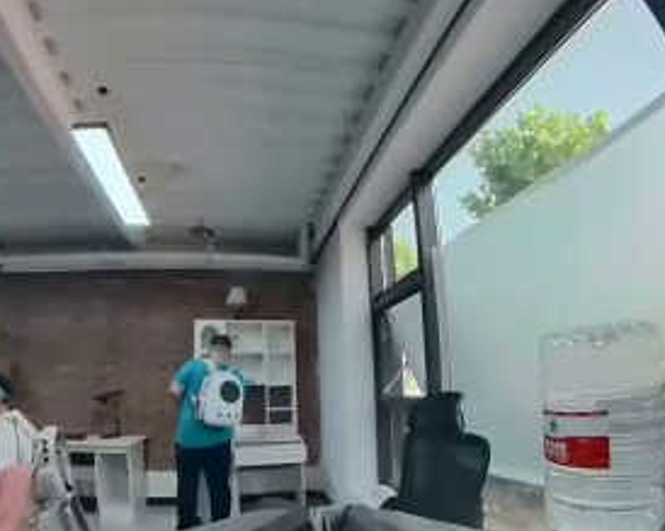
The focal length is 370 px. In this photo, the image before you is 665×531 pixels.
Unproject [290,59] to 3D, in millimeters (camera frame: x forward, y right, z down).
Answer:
(2056, -239, -1212)

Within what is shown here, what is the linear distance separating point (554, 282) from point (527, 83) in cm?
98.0

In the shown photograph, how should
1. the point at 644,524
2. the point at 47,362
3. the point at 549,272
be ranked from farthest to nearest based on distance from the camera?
1. the point at 47,362
2. the point at 549,272
3. the point at 644,524

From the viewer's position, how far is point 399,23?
1848 mm

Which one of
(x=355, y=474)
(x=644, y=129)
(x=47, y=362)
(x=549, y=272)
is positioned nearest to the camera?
(x=644, y=129)

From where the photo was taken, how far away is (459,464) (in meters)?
1.123

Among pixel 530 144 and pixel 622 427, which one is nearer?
pixel 622 427

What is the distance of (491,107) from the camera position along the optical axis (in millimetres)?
1880

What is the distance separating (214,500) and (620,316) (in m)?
3.188

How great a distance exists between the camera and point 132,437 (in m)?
3.448

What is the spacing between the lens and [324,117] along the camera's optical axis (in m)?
2.576

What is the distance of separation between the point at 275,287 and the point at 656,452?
13.513 feet

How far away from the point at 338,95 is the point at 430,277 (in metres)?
1.337

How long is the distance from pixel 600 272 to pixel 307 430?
3586mm

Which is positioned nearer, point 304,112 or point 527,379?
point 527,379

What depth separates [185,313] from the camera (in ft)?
13.331

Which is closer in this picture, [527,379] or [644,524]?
[644,524]

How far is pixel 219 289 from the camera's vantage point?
422.9 centimetres

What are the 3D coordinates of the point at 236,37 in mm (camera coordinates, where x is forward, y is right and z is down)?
(1877, -510, -1266)

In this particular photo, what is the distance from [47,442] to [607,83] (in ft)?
10.936

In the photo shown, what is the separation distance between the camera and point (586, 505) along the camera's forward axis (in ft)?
1.633

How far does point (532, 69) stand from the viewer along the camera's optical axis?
5.175ft

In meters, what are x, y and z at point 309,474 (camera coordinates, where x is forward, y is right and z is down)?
(3.773, -0.260, 2.379)
